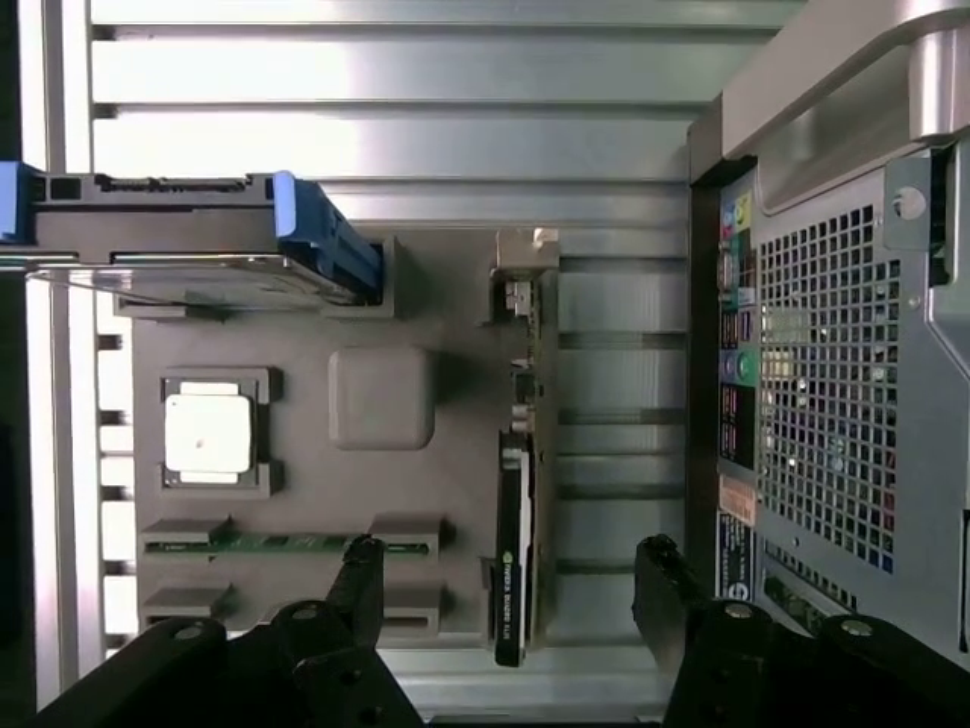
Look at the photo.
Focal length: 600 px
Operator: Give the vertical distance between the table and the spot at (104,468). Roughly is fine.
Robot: 0.00 metres
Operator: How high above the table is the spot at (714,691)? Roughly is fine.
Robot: 0.23 metres
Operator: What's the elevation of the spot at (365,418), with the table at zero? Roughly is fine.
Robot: 0.15 metres
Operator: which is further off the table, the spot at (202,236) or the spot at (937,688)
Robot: the spot at (937,688)
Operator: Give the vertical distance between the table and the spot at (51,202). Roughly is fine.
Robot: 0.16 metres
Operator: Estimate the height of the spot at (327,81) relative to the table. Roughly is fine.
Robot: 0.00 metres
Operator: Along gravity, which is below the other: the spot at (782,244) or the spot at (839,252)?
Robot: the spot at (782,244)
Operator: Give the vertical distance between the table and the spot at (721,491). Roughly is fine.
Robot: 0.02 metres
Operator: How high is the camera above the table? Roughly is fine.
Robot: 0.31 metres
